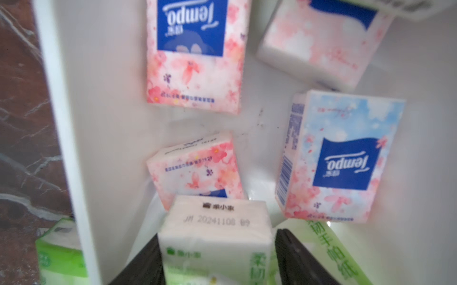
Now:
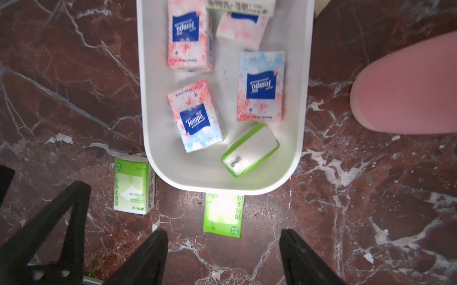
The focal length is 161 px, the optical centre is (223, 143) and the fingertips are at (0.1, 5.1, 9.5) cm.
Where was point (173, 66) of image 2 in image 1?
[159, 103]
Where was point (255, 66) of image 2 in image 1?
[342, 125]
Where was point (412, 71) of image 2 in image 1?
out of view
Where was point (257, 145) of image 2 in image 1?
out of view
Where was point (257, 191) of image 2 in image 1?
out of view
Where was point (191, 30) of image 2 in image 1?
[205, 25]
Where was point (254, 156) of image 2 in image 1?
out of view
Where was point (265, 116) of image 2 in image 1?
[343, 218]
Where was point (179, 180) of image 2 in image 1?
out of view
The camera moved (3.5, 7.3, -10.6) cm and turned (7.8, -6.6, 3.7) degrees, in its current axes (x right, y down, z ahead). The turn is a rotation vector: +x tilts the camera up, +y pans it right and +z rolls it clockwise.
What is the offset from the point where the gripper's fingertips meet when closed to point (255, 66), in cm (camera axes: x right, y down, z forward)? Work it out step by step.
In image 1: (342, 125)
Lens distortion: small
With the camera's turn undone = (342, 125) rotated by (-7.8, 6.6, -3.7) degrees = (371, 137)
Shift in x = 371 - 255 = 116 px
Pixels from centre = 371 - 223 = 148 px
Depth = (focal length * move right - pixels from centre * move ahead) / shift = (161 * 3.5 - 148 * (-10.6)) / 116 = (563.5 - (-1568.8)) / 116 = 2132.3 / 116 = 18.4 cm
Right of the camera ~ 3.7 cm
Down from the camera ~ -8.3 cm
Offset = (right, down, depth) - fingertips = (3.7, -8.3, 18.4) - (0.1, 5.1, 9.5) = (3.6, -13.4, 8.9) cm
If I closed now, would that point be between the fingertips? no
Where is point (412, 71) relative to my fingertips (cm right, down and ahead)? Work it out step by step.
In image 1: out of view, so can't triangulate
Depth ~ 13.2 cm
Right of the camera ~ 15.6 cm
Down from the camera ~ -5.5 cm
Offset = (right, down, depth) - fingertips = (15.6, -5.5, 13.2) - (0.1, 5.1, 9.5) = (15.5, -10.6, 3.7) cm
If I closed now, would that point be between the fingertips? no
